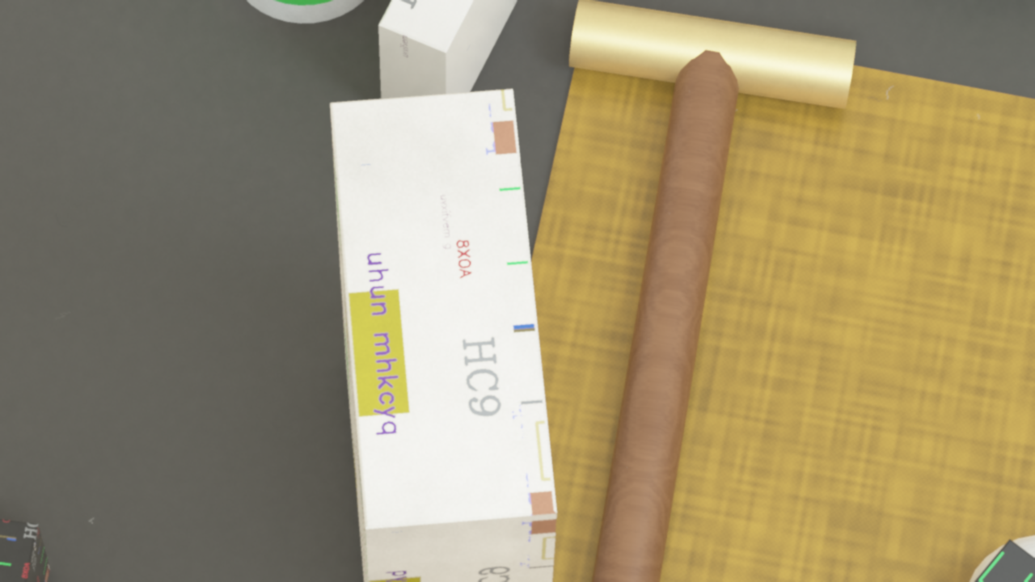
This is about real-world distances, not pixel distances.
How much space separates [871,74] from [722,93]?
0.069m

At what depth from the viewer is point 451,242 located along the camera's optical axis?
131.6 cm

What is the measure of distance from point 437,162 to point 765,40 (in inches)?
10.79

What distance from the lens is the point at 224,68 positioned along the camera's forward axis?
1590 mm

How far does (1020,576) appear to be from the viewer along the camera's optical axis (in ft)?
4.341

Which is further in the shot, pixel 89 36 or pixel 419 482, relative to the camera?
pixel 89 36

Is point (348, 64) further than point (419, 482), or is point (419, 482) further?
point (348, 64)

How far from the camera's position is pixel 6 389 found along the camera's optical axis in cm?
153.2

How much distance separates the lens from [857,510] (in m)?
1.515

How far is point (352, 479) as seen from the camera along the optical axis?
4.984 feet

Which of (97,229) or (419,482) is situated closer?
(419,482)

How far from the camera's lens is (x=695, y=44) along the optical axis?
61.63 inches

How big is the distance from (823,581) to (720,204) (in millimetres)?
155

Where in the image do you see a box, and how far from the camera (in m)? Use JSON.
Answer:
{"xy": [442, 341], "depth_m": 1.301}

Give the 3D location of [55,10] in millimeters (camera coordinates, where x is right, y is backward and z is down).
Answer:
(-184, -1599, -112)

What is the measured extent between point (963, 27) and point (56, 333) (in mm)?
381

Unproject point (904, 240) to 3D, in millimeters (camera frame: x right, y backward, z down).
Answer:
(151, -1561, -20)

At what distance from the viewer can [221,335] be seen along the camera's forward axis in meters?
1.543
